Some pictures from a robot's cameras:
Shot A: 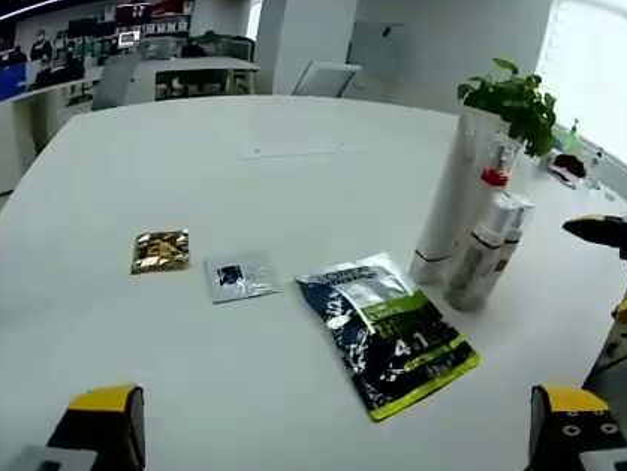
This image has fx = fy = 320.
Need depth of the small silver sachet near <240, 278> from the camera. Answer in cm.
30.0

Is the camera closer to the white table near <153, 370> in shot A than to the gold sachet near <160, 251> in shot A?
Yes

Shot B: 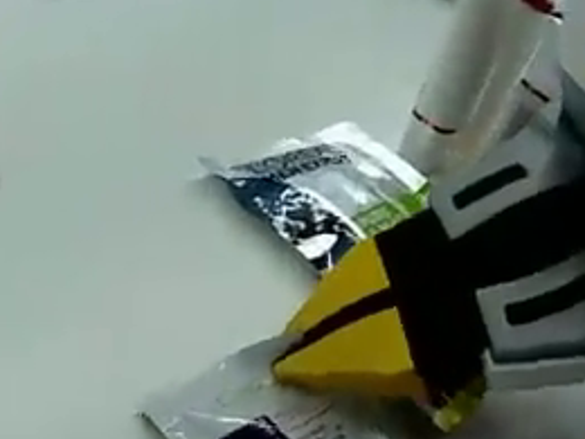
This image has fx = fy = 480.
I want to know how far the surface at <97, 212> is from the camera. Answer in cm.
19.2

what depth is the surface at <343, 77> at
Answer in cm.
36.7

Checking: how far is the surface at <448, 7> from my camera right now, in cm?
82.2

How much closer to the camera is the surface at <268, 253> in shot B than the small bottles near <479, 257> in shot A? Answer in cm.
6.1

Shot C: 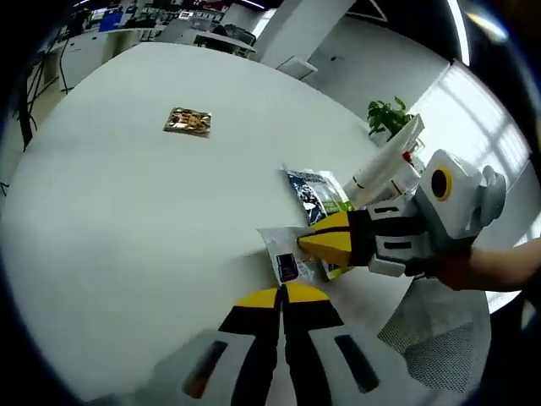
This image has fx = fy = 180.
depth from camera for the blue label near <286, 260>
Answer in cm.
14.5

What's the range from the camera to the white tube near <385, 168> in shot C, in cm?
24.4

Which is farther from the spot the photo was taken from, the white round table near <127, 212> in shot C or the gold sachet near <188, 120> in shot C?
gold sachet

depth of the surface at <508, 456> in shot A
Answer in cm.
16.4

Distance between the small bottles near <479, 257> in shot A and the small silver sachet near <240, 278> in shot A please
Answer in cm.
22.8

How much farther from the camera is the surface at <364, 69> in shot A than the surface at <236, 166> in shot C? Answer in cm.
315.8

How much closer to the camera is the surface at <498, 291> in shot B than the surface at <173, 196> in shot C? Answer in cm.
2.1

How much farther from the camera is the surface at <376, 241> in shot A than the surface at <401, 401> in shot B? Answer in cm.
22.2

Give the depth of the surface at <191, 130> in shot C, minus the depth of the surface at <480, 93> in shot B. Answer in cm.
-4.7

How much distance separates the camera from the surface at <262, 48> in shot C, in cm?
202.7

